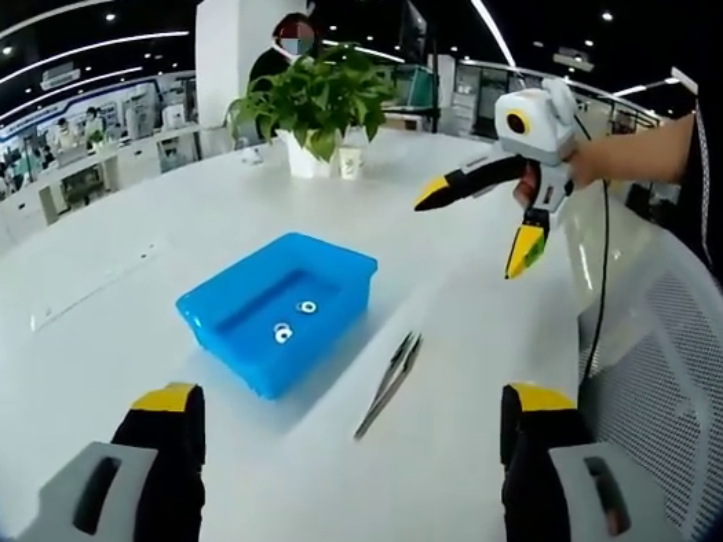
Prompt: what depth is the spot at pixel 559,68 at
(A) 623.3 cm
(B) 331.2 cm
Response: B

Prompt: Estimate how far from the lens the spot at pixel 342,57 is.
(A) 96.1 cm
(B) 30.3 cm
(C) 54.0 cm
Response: C

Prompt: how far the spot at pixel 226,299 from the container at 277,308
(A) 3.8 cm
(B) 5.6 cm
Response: B

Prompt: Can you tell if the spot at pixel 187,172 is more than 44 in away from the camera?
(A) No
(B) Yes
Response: A

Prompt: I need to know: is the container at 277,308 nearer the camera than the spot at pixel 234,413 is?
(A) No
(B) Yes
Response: A

